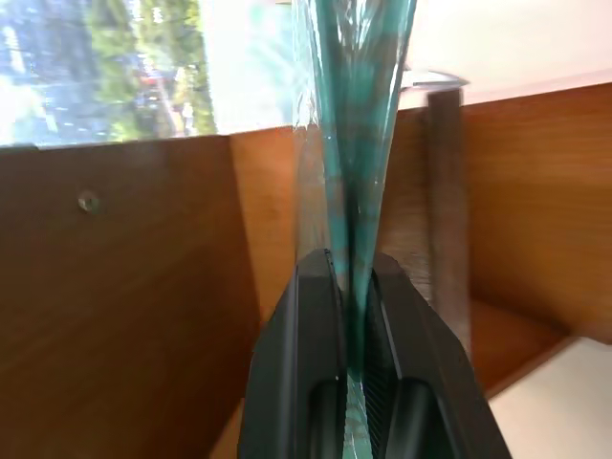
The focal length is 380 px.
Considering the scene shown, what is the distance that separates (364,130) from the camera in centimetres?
7.2

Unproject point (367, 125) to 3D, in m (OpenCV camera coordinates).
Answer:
(0.012, -0.020, 0.071)

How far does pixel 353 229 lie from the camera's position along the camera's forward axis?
2.91 inches

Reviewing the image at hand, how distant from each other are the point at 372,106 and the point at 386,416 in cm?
5.6

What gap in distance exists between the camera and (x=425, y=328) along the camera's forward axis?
67mm

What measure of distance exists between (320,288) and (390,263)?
1.6 cm

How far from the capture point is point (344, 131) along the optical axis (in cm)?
7.3

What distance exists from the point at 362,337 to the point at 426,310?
1.4 centimetres

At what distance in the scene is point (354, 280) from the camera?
0.245 ft

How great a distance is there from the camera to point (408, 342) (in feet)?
0.212

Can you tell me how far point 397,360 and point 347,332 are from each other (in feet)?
0.054

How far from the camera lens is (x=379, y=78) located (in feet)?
0.229

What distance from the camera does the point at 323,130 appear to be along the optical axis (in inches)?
2.84

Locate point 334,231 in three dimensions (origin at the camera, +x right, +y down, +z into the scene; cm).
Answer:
(0.5, 0.0, 7.3)

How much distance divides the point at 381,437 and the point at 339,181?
4.7 cm

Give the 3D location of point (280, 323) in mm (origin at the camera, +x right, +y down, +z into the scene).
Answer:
(-5, 17, 69)

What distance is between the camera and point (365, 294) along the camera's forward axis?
0.245ft
